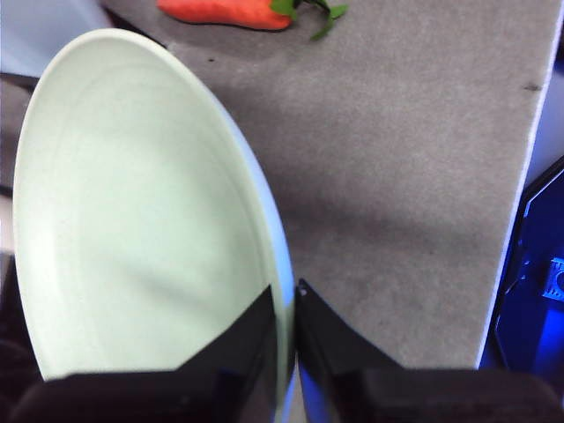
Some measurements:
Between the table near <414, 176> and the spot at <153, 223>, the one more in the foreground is the spot at <153, 223>.
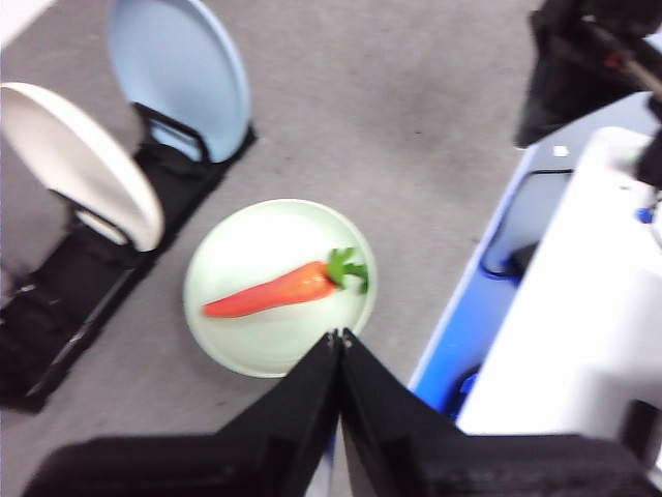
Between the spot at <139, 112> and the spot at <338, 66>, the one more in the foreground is the spot at <139, 112>.
